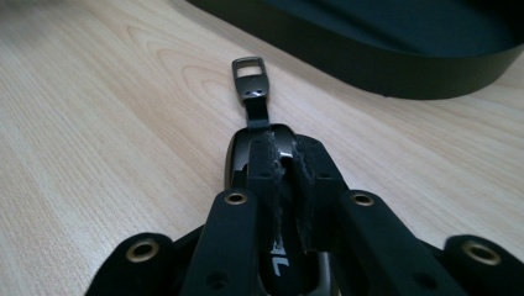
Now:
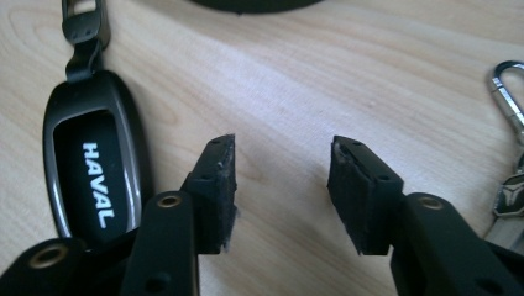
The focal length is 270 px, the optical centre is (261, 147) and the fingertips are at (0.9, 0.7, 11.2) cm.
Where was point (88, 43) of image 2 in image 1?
[258, 100]
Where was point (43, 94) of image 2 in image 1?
[208, 136]
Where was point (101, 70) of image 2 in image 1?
[273, 123]
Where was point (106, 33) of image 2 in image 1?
[268, 94]
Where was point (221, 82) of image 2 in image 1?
[377, 152]
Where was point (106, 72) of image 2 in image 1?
[281, 125]
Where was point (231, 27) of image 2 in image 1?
[380, 106]
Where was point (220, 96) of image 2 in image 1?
[377, 165]
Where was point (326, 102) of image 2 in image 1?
[488, 187]
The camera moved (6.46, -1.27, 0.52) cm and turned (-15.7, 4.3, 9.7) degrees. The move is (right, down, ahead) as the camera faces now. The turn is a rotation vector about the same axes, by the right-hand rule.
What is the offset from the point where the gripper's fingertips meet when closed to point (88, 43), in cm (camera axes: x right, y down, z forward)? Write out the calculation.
In image 1: (258, 100)
Lens distortion: small
With the camera's turn undone = (258, 100) rotated by (15.7, -4.3, -9.7) degrees = (221, 21)
Disparity in x = 221 - 88 = 133 px
Pixels from centre = 221 - 261 = -40 px
Depth = (focal length * move right - pixels from centre * move ahead) / disparity = (270 * 6.46 - (-40) * 0.52) / 133 = (1744.2 - (-20.8)) / 133 = 1765 / 133 = 13.3 cm
Right of the camera ~ -8.7 cm
Down from the camera ~ -5.2 cm
From the fingertips = (right, down, depth) - fingertips = (-8.7, -5.2, 13.3) - (0.9, 0.7, 11.2) = (-9.6, -5.9, 2.1) cm
Between the fingers? no
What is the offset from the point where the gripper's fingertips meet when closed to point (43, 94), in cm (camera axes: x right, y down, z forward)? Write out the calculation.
In image 1: (208, 136)
Lens distortion: small
With the camera's turn undone = (208, 136) rotated by (15.7, -4.3, -9.7) degrees = (176, 70)
Disparity in x = 176 - 43 = 133 px
Pixels from centre = 176 - 261 = -85 px
Depth = (focal length * move right - pixels from centre * move ahead) / disparity = (270 * 6.46 - (-85) * 0.52) / 133 = (1744.2 - (-44.2)) / 133 = 1788.4 / 133 = 13.4 cm
Right of the camera = (x - centre x) * depth / focal length = (43 - 261) * 13.4 / 270 = -10.8 cm
Down from the camera = (y - centre y) * depth / focal length = (94 - 147) * 13.4 / 270 = -2.6 cm
From the fingertips = (right, down, depth) - fingertips = (-10.8, -2.6, 13.4) - (0.9, 0.7, 11.2) = (-11.7, -3.3, 2.2) cm
Between the fingers? no
